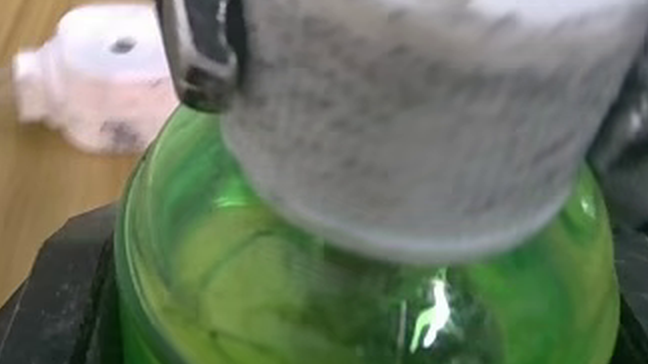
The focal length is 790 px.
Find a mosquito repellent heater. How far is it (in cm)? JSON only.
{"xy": [103, 75], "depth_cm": 32.5}
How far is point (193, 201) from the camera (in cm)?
6.3
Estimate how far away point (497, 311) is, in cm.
5.9
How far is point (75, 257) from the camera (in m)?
0.074
